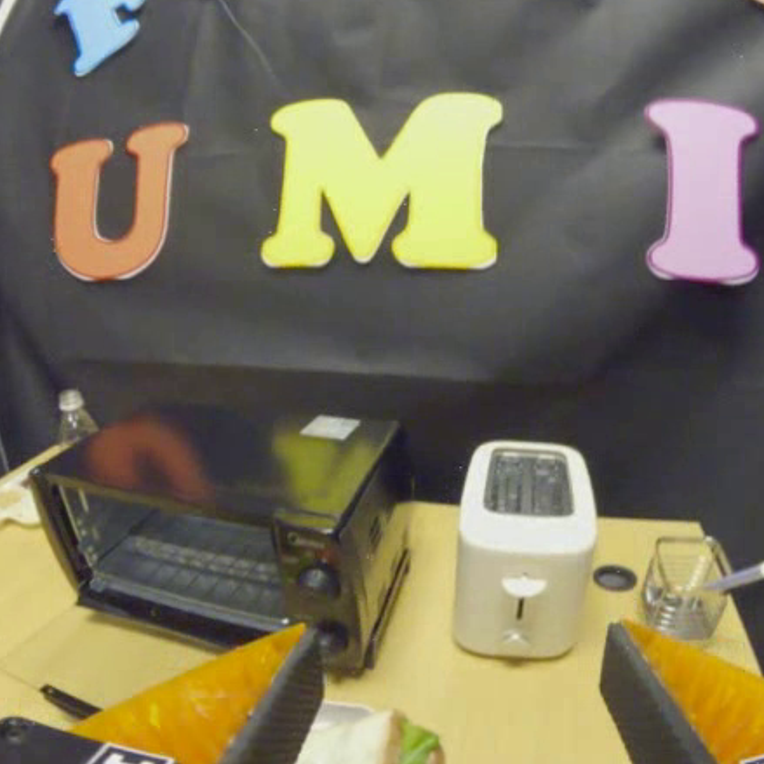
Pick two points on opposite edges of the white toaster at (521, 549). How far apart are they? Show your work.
True size ≈ 10.6 cm
Edges: (459, 545), (590, 555)
Apparent size = sqrt((590 - 459)^2 + (555 - 545)^2) = 131 px
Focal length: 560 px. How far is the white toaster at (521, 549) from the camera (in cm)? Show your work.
Depth = focal length * true size / apparent size = 560 * 10.6 / 131 = 45.3 cm
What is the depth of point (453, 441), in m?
0.792
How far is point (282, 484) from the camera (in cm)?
43.9
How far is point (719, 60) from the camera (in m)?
0.555
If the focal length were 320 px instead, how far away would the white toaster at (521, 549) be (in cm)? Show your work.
Depth = focal length * true size / apparent size = 320 * 10.6 / 131 = 25.9 cm
